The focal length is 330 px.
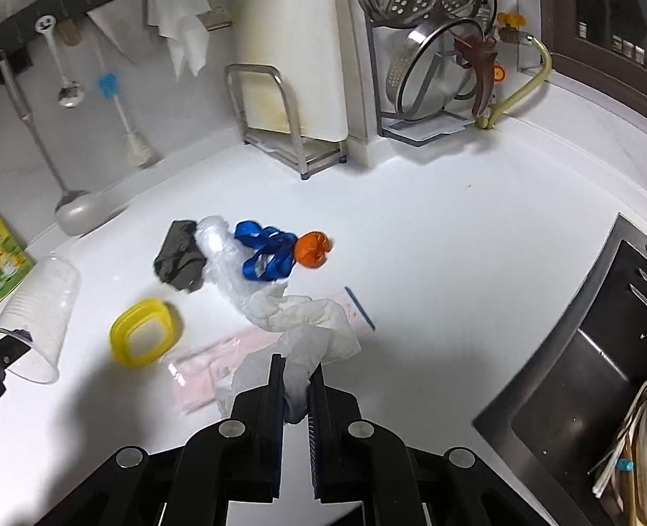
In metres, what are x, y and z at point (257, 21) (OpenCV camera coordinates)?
(-0.083, -0.349, 0.364)

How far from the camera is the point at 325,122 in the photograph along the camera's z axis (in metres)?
0.364

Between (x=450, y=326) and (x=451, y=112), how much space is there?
382 millimetres

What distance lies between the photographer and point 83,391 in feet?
0.821

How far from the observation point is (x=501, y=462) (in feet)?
0.584

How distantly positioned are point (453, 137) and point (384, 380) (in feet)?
1.521

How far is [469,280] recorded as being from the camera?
0.300m

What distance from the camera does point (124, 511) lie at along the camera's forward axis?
0.126ft

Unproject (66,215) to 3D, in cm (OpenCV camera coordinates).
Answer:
(-41.1, -8.8, 40.2)

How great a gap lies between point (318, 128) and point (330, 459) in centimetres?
38.0

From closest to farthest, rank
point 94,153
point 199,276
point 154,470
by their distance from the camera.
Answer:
point 154,470 → point 199,276 → point 94,153

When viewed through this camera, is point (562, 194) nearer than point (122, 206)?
Yes

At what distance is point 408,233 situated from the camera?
1.166ft

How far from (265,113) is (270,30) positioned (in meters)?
0.141

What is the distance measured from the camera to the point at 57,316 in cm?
18.2

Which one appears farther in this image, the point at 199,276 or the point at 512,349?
the point at 199,276

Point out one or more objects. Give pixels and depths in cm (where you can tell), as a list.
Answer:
- pink plastic bag (207, 370): 26.2 cm
- rack (294, 118): 39.6 cm
- clear crumpled bag (221, 254)
- crumpled white tissue (308, 333): 14.1 cm
- grey rag (181, 264): 33.1 cm
- sink (609, 396)

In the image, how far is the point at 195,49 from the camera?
14.99 inches
